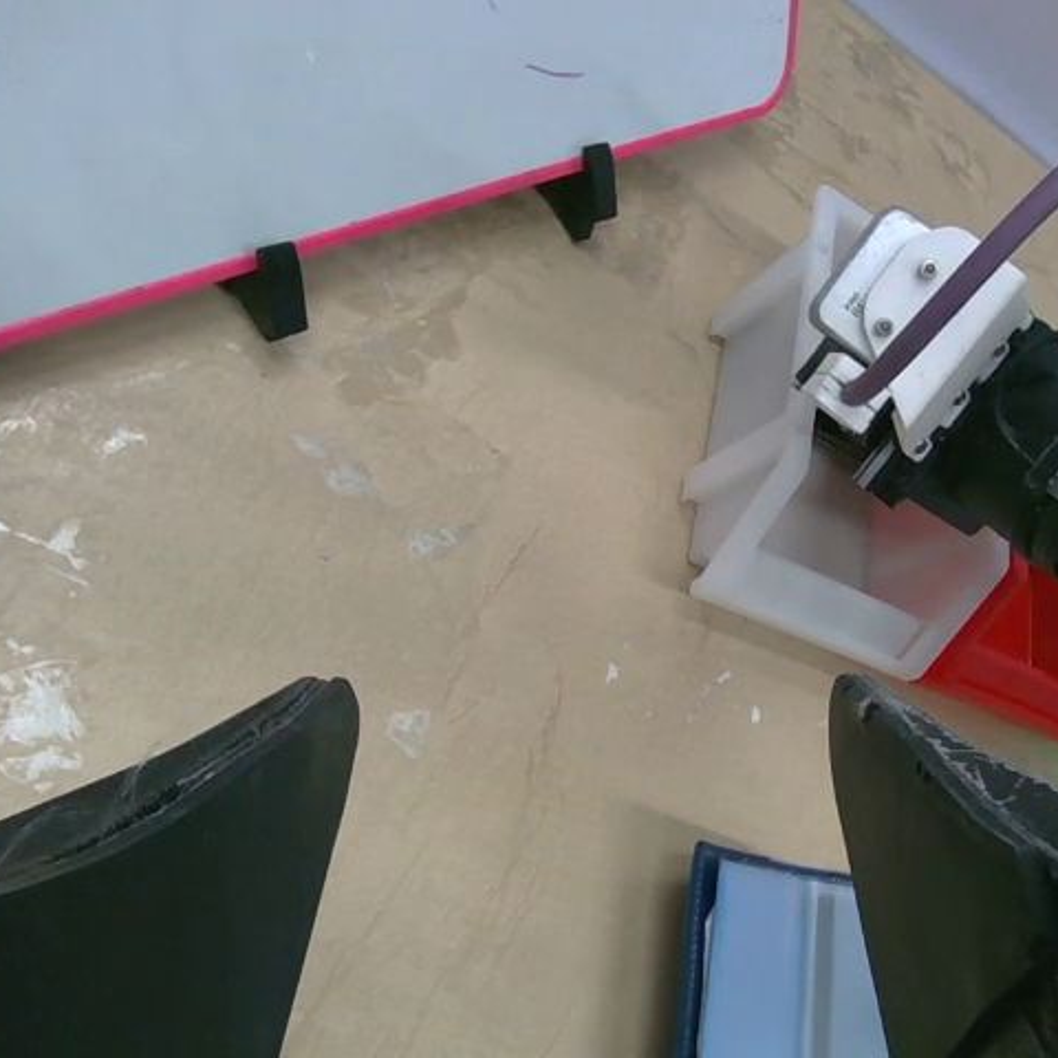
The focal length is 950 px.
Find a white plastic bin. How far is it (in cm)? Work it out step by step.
Position in the image: (860, 607)
Endpoints: (737, 297), (893, 676)
Span in pixels = sqrt((893 - 737)^2 + (676 - 297)^2) = 410 px
Actual span: about 18.4 cm
Depth = focal length * actual span / span in pixels = 950 * 18.4 / 410 = 42.6 cm
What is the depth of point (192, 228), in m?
0.297
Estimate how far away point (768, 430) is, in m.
0.371
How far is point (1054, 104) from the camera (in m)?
0.669
